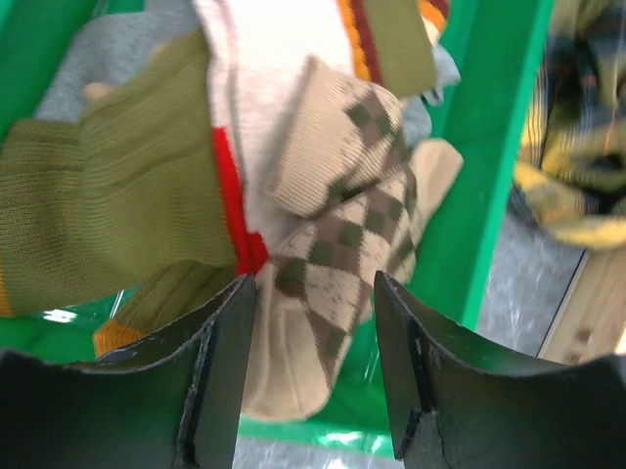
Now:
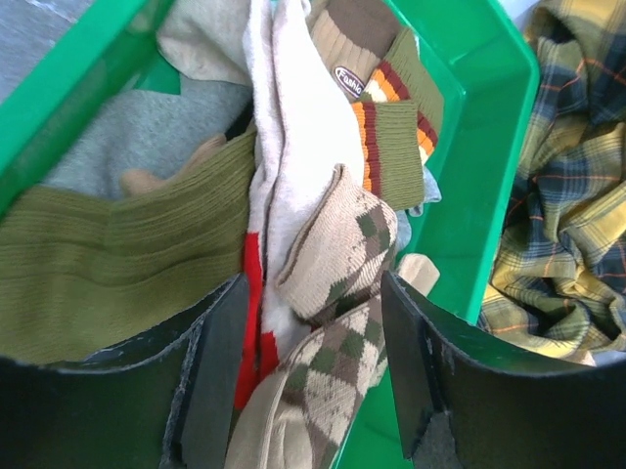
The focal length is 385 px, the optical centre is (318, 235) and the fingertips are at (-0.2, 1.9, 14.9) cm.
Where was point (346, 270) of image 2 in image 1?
[340, 165]
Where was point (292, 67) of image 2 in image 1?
out of view
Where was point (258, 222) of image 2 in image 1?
[223, 116]
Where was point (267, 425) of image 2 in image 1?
[265, 313]
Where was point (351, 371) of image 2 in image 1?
[351, 260]
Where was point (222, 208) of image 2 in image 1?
[178, 105]
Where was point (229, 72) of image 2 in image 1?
out of view
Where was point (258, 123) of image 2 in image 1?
[197, 10]
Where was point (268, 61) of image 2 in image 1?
out of view
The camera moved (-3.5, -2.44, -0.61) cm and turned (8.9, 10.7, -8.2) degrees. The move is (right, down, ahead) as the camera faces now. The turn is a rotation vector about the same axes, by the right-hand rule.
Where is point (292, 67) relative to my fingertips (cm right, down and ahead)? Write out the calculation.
Match in image 1: out of view, so can't triangulate
Depth by eye ≈ 16.1 cm
Right of the camera = (x - centre x) · depth / focal length = (292 - 318) · 16.1 / 385 = -1.1 cm
Down from the camera = (y - centre y) · depth / focal length = (67 - 235) · 16.1 / 385 = -7.0 cm
From the fingertips = (right, down, depth) - fingertips = (-1.1, -7.0, 16.1) - (-0.2, 1.9, 14.9) = (-0.9, -8.9, 1.2) cm
Would closing now pinch that exact spot? no
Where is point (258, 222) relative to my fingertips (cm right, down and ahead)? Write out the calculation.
Match in image 1: (223, 116)
Lens distortion: small
With the camera's turn undone = (223, 116) rotated by (-8.9, -10.7, 8.2) degrees = (162, 156)
Shift in x = 162 - 258 = -96 px
Pixels from centre = 162 - 318 = -156 px
Depth = (focal length · move right - pixels from centre · move ahead) / shift = (385 · (-3.5) - (-156) · (-0.61)) / (-96) = (-1347.5 - 95.16) / (-96) = -1442.66 / (-96) = 15.0 cm
Right of the camera = (x - centre x) · depth / focal length = (258 - 318) · 15.0 / 385 = -2.3 cm
Down from the camera = (y - centre y) · depth / focal length = (222 - 235) · 15.0 / 385 = -0.5 cm
From the fingertips = (right, down, depth) - fingertips = (-2.3, -0.5, 15.0) - (-0.2, 1.9, 14.9) = (-2.1, -2.4, 0.1) cm
Would closing now pinch that exact spot? no
